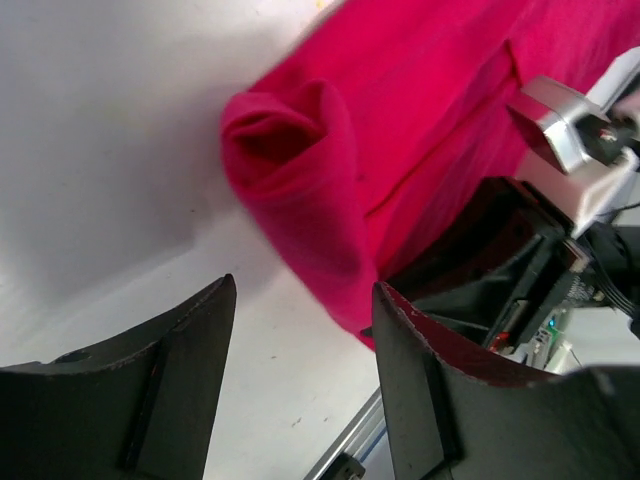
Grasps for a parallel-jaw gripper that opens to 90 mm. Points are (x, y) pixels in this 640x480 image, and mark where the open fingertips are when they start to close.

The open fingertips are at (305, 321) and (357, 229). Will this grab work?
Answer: Yes

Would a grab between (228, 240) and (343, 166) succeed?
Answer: Yes

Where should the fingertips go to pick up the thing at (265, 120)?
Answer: [[258, 268], [348, 215]]

